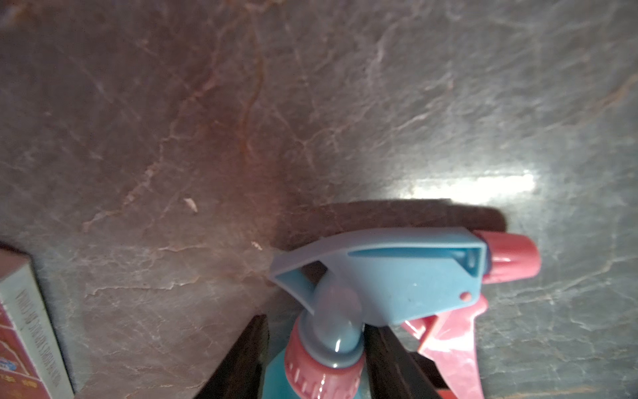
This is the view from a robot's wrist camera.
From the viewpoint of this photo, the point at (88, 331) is 0.15 meters away.
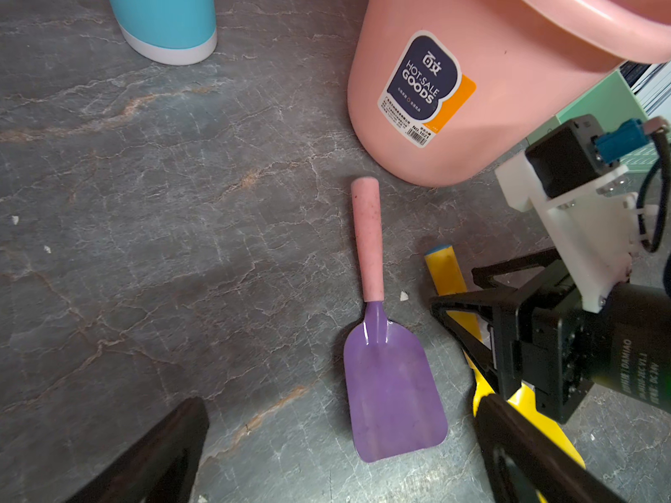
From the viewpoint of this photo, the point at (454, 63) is 0.17 meters away.
